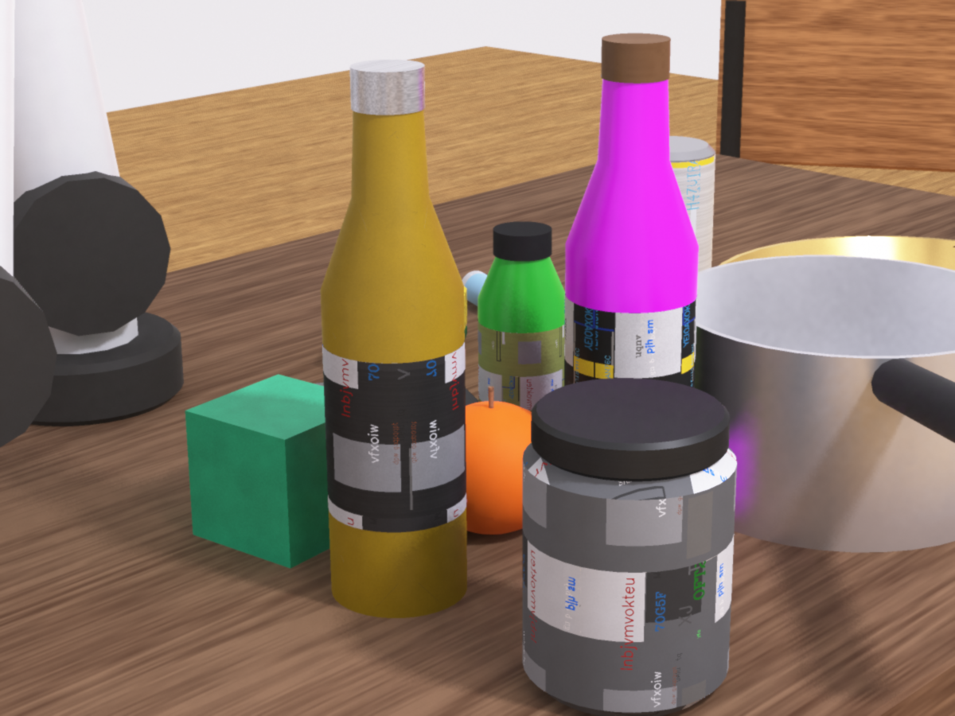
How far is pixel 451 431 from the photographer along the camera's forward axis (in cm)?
75.8

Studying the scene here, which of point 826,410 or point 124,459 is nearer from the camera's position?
point 826,410

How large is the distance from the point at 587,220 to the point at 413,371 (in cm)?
11.8

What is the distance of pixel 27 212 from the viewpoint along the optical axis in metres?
0.952

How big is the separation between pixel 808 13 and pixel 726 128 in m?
0.189

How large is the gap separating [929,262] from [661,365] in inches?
16.91

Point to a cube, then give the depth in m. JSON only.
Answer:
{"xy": [261, 470], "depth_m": 0.815}

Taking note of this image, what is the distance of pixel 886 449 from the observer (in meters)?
0.814

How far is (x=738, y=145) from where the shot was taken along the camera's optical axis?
2.507m

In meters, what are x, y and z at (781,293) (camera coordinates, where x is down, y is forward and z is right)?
(-0.034, 0.960, 0.161)

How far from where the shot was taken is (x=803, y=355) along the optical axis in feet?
2.643

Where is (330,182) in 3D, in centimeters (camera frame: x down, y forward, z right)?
(-48.6, 502.1, -40.7)

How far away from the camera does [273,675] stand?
0.726 m

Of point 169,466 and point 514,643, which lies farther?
point 169,466

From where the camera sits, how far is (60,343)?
3.279 ft

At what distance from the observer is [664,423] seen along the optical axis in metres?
0.674

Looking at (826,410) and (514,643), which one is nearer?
(514,643)

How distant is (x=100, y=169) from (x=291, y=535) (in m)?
0.274
